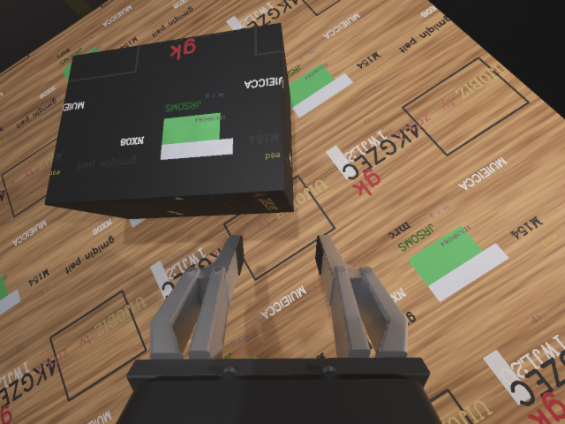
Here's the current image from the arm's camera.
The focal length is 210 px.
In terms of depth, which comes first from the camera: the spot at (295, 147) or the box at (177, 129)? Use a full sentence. Between the spot at (295, 147) and the box at (177, 129), the one that comes first in depth is the box at (177, 129).
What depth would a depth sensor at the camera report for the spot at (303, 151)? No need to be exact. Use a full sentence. The spot at (303, 151) appears at a camera distance of 0.24 m.
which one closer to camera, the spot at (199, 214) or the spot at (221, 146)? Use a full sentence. Between the spot at (199, 214) and the spot at (221, 146), the lens is nearest to the spot at (221, 146).
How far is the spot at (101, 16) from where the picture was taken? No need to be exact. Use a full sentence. The estimated depth of the spot at (101, 16) from the camera is 0.32 m.
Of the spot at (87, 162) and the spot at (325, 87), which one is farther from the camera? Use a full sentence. Of the spot at (325, 87) and the spot at (87, 162), the one farther from the camera is the spot at (325, 87).
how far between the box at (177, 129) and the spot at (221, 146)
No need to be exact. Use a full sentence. The estimated distance from the spot at (221, 146) to the box at (177, 129) is 0.04 m.
